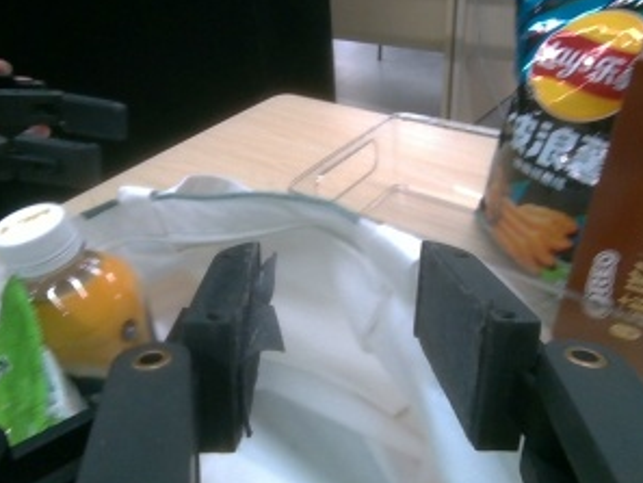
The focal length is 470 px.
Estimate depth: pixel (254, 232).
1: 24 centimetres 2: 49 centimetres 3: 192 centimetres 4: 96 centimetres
1
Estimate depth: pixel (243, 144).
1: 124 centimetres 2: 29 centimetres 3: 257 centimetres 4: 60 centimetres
4
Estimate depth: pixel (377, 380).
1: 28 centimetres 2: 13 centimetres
1
